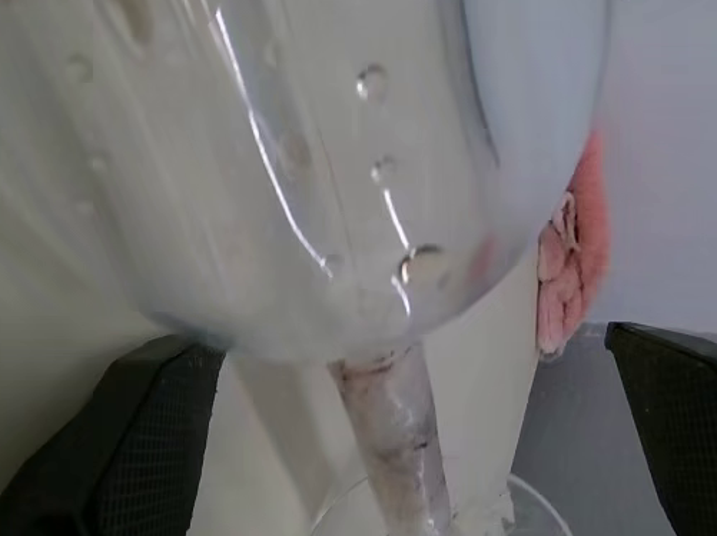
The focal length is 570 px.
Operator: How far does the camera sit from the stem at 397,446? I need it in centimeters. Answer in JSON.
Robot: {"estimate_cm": 12}
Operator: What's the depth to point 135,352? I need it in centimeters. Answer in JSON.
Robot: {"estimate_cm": 8}
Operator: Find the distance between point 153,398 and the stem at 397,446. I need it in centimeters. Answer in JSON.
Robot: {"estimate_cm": 6}
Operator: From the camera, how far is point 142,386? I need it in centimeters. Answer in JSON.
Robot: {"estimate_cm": 7}
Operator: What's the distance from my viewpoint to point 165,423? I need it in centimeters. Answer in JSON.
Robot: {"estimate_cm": 7}
